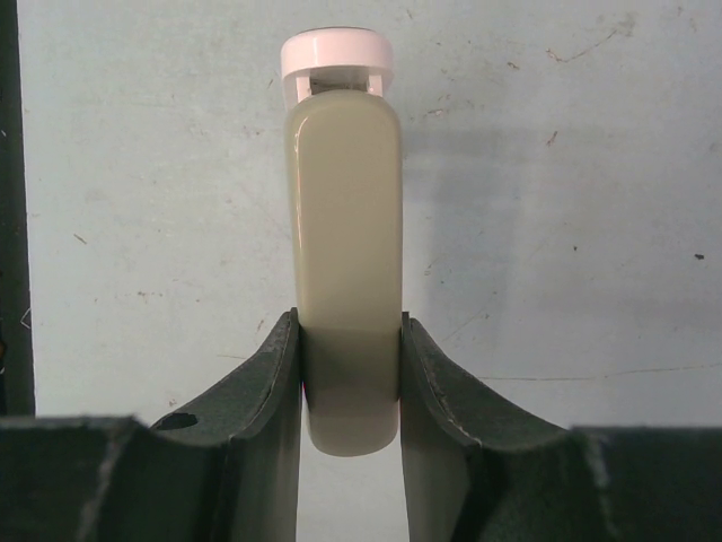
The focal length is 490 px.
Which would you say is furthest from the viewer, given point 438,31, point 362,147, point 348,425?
point 438,31

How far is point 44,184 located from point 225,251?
0.291 ft

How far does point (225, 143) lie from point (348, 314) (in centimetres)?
13.2

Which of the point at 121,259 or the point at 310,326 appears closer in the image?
the point at 310,326

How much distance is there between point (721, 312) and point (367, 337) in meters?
0.214

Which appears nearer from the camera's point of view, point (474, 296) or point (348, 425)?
point (348, 425)

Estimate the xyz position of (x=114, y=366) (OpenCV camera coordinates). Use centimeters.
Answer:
(-12.5, 4.8, 24.5)

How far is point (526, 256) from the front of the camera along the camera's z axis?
236 mm

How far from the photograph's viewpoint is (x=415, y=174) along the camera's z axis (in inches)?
8.91

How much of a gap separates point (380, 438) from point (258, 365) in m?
0.059

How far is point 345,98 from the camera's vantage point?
0.110 m

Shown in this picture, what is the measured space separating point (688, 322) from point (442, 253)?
13.1 cm

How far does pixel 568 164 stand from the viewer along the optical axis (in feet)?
0.743

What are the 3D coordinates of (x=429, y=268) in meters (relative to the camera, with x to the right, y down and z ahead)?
(0.033, -0.001, 0.236)

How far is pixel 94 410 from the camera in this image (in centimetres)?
25.0

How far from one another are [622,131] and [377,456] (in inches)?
7.89

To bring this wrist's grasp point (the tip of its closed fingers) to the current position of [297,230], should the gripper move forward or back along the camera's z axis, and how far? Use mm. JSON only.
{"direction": "back", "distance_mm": 31}

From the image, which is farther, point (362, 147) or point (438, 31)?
point (438, 31)

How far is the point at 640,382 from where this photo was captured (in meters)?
0.251

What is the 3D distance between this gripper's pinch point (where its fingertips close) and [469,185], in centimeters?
11.0

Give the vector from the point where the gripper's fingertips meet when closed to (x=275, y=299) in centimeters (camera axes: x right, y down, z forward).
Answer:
(-4.0, -0.3, 8.9)

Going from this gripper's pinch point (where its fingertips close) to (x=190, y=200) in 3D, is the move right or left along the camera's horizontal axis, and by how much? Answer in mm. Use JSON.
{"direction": "left", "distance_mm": 78}

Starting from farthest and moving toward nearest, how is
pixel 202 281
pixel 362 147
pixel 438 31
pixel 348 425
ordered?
pixel 202 281 → pixel 438 31 → pixel 348 425 → pixel 362 147

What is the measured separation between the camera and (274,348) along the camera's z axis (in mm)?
112

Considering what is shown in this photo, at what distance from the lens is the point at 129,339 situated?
0.793 ft

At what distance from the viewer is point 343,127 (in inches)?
4.38

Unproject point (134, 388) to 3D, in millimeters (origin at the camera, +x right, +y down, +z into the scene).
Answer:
(-116, 60, 248)
